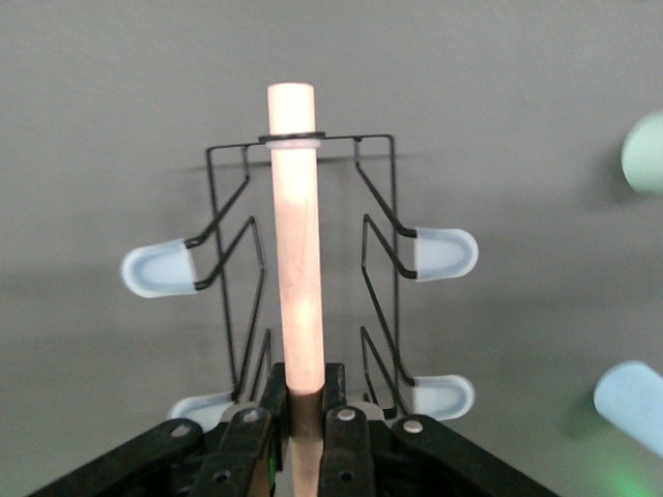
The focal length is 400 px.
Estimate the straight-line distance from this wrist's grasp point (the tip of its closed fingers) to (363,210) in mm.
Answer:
226

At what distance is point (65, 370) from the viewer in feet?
1.217

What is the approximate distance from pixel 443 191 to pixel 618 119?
17.7 centimetres

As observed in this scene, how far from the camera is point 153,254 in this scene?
0.516ft

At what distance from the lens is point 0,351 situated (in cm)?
35.9

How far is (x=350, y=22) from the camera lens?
321 mm

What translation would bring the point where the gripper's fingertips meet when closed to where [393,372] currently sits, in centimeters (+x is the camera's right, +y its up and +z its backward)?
(7.0, -6.0, -24.6)

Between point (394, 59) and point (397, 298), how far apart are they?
0.214 metres

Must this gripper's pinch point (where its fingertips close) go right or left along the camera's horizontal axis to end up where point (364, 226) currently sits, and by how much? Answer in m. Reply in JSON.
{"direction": "right", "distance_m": 0.037}

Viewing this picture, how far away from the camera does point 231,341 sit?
382mm

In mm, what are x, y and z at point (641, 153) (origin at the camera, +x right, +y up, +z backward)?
(279, 90, -361)

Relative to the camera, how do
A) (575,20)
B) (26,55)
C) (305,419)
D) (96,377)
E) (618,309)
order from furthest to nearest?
1. (618,309)
2. (96,377)
3. (575,20)
4. (26,55)
5. (305,419)

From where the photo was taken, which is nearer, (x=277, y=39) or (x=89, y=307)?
(x=277, y=39)

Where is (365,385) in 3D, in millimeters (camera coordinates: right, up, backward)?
(31, -136, -412)

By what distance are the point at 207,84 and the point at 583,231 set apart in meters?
0.375

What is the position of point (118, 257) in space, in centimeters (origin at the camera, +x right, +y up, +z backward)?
(-18.9, -0.4, -34.9)

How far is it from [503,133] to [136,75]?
31.4 cm

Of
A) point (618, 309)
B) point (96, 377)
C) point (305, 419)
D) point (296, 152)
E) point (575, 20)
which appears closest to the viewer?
point (296, 152)

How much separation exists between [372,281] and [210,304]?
152 mm

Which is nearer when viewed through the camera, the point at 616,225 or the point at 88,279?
the point at 88,279

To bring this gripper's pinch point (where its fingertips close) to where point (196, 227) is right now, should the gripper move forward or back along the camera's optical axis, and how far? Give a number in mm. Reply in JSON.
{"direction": "forward", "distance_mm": 186}

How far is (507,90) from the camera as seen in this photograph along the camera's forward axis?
350 mm

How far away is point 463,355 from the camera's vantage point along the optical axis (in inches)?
16.42

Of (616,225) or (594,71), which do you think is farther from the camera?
(616,225)

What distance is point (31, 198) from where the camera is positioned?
328mm

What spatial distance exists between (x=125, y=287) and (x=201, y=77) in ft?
0.633

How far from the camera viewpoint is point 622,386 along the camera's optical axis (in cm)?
42.8
